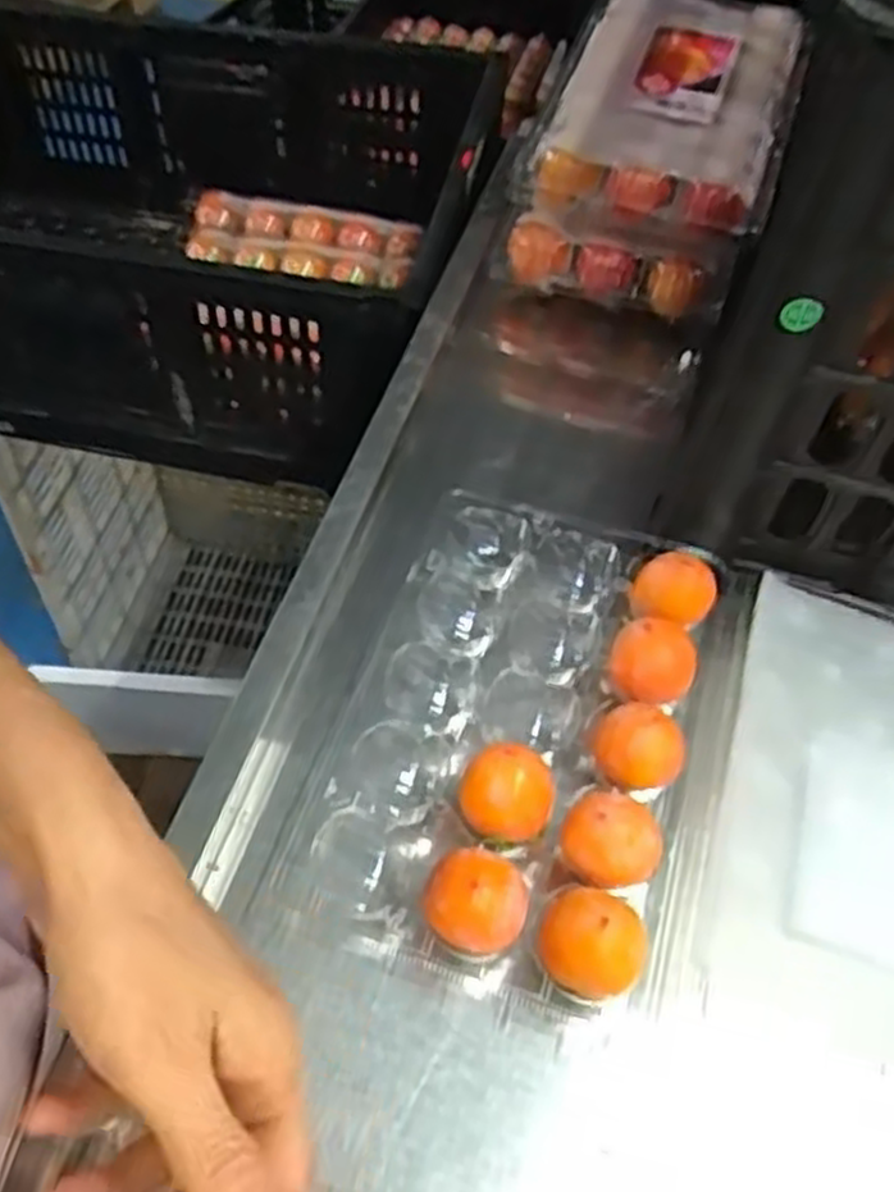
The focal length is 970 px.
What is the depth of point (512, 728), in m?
0.417
